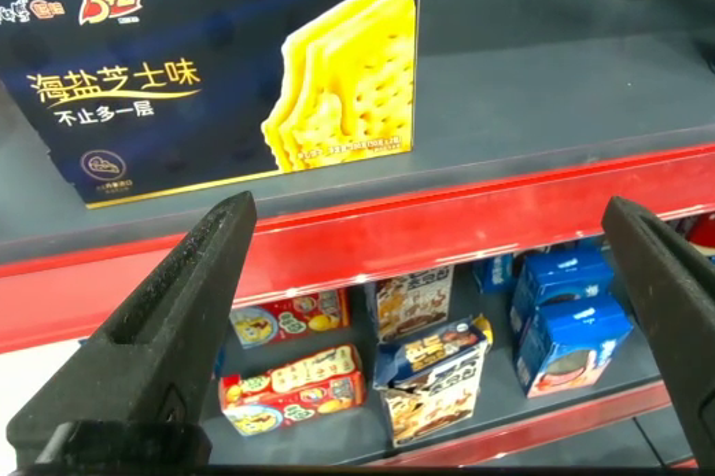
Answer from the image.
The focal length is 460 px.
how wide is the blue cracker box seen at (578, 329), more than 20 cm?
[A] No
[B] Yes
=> A
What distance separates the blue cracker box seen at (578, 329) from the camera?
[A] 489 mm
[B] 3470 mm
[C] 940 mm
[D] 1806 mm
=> A
